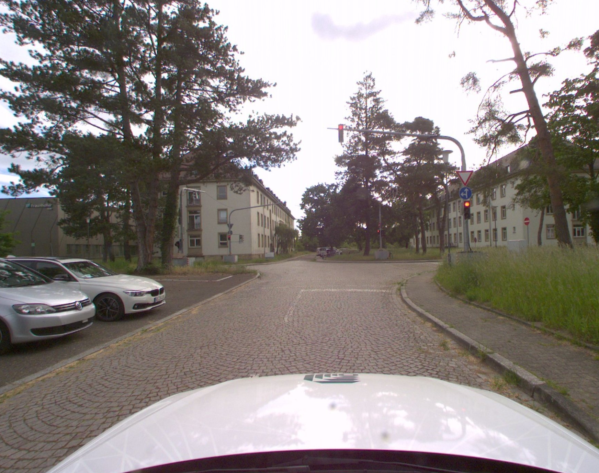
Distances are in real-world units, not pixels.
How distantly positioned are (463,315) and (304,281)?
9.57 meters

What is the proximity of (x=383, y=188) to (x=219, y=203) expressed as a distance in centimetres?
2383

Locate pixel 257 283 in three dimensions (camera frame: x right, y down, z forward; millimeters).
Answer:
(-1986, 2270, 16414)

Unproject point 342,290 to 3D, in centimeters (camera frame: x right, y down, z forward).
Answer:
(161, 197, 1211)

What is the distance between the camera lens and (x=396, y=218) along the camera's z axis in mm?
39674

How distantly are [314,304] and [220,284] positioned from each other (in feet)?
26.6

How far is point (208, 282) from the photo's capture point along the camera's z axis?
16.8 m

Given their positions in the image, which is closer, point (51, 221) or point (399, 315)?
point (399, 315)

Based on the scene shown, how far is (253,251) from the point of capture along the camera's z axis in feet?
166

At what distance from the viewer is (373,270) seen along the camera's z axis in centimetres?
2246

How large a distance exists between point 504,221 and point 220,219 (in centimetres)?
4493

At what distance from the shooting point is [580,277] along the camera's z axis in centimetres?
513

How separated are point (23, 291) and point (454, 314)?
7.98 metres

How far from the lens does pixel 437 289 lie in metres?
10.7

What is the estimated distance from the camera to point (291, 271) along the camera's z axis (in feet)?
79.2

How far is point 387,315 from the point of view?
7.58 meters

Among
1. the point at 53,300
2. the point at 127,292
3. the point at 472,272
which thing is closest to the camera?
the point at 53,300

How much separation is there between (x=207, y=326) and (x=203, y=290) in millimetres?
6577

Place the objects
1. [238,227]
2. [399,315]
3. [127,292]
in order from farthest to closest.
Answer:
[238,227] → [127,292] → [399,315]

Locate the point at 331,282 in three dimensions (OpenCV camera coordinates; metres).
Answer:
(1.50, 2.06, 14.96)

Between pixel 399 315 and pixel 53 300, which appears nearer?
pixel 53 300

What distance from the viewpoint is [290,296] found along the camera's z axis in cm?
1100

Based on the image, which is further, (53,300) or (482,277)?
(482,277)
